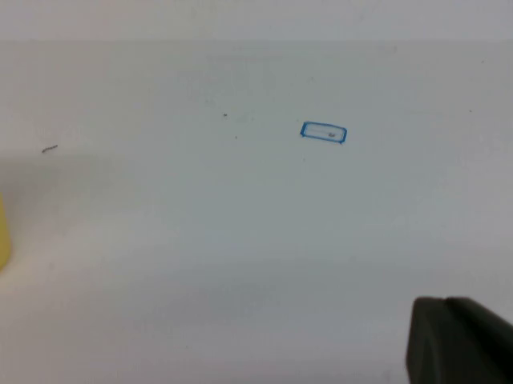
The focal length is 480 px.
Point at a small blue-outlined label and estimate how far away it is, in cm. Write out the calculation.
Location: (324, 133)
Endpoints: (301, 127), (346, 136)
Apparent span = √((346 - 301)² + (136 - 127)²) = 46 px
Physical span ≈ 4.1 cm
Depth = focal length · physical span / apparent span = 480 · 4.1 / 46 = 42.8 cm
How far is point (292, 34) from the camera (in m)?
0.571
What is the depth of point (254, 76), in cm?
50.8
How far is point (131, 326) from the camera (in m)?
0.284
